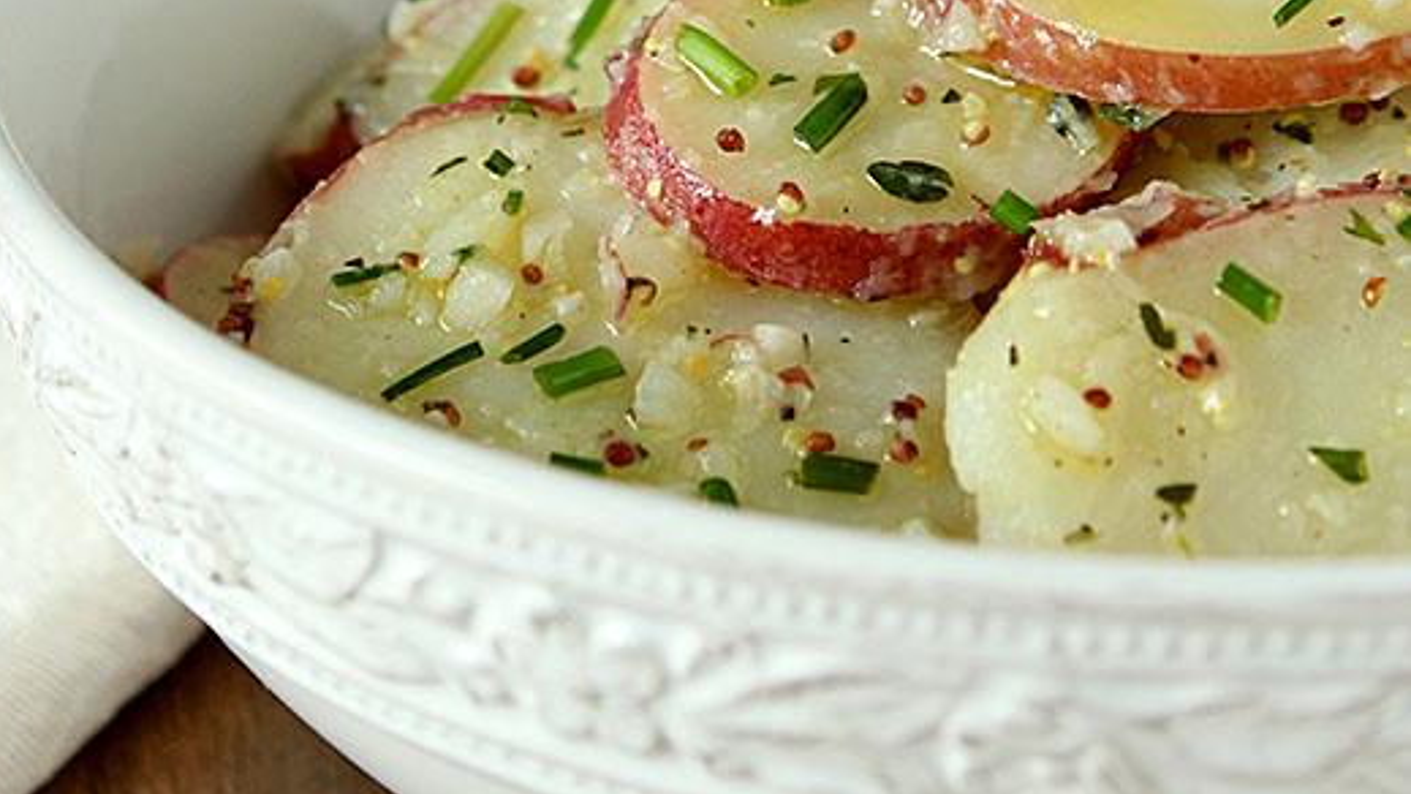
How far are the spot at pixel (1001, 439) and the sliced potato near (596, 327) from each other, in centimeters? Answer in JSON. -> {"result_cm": 4.5}
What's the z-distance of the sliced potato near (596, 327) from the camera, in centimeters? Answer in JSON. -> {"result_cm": 43.7}
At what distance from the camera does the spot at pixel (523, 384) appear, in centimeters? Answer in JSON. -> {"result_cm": 43.2}
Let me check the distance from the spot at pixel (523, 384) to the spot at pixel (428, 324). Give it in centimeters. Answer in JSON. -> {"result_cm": 1.3}
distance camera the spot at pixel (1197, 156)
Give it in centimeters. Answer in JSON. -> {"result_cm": 44.3}
